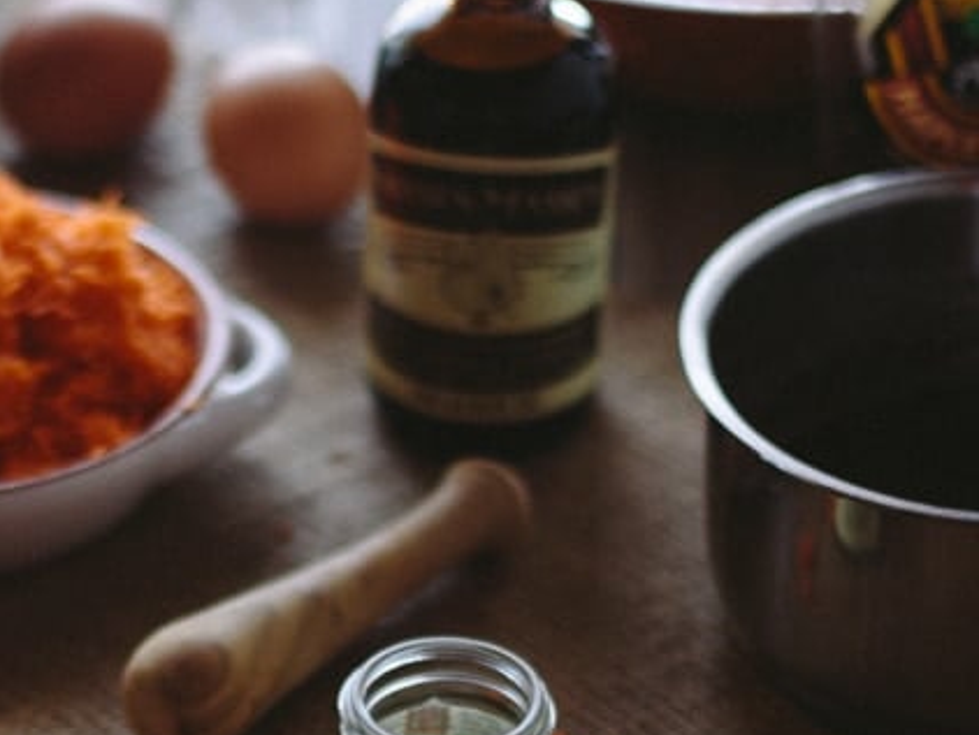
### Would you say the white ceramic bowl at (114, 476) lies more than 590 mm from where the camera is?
Yes

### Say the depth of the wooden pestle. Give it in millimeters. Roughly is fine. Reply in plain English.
The distance between the lens and the wooden pestle is 781 mm.

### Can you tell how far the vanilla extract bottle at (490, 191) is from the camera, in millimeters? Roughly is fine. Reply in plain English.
The vanilla extract bottle at (490, 191) has a depth from the camera of 808 mm.

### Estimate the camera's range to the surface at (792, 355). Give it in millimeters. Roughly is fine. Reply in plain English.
Relative to the camera, the surface at (792, 355) sits at a depth of 795 mm.

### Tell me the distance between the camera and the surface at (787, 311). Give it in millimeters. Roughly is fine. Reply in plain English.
The camera sees the surface at (787, 311) at a depth of 792 mm.

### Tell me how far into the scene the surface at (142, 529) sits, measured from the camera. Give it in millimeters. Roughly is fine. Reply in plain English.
The surface at (142, 529) lies at roughly 843 mm from the camera.

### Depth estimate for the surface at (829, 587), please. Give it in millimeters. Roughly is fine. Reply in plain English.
The range from the camera to the surface at (829, 587) is 736 mm.

